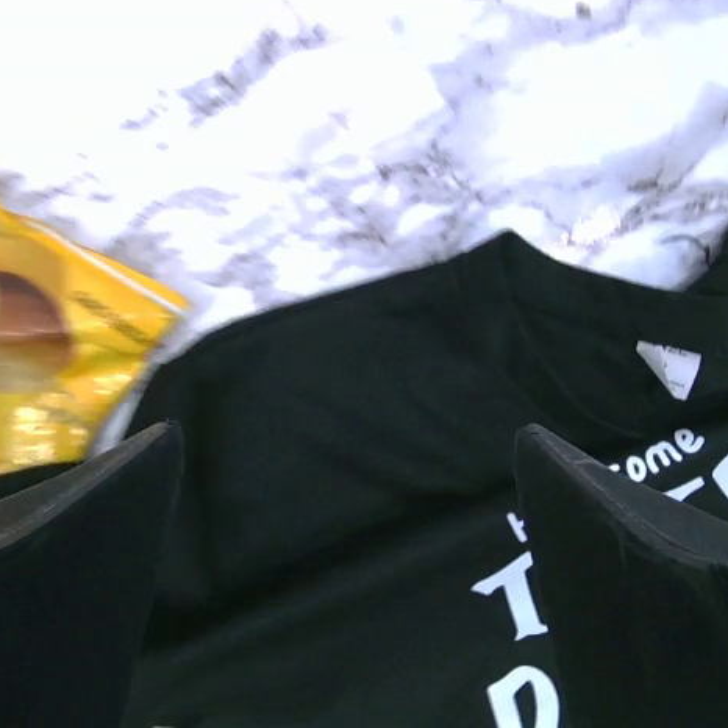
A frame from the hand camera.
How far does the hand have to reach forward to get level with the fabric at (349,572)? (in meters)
Something like 0.017 meters.
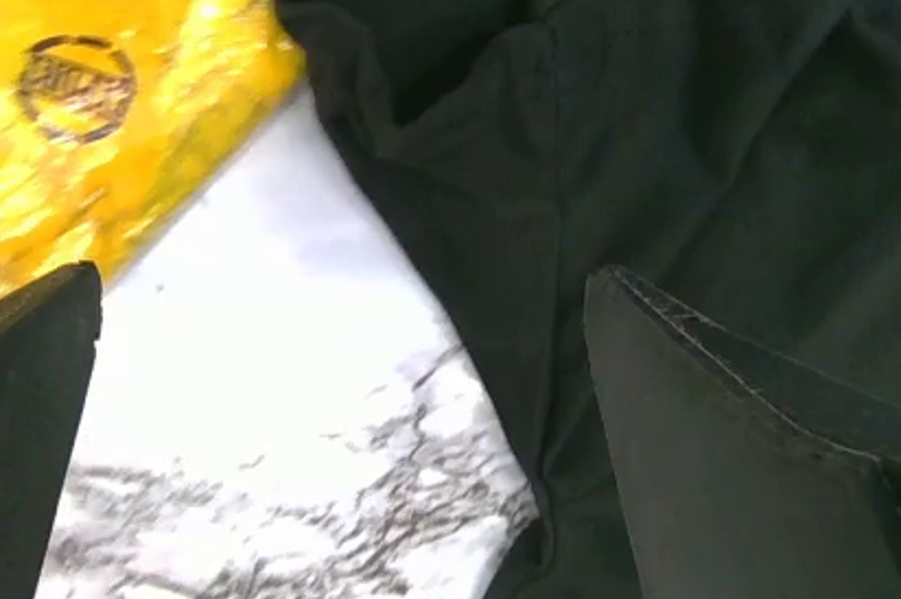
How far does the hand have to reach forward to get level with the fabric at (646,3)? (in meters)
Something like 0.067 meters.
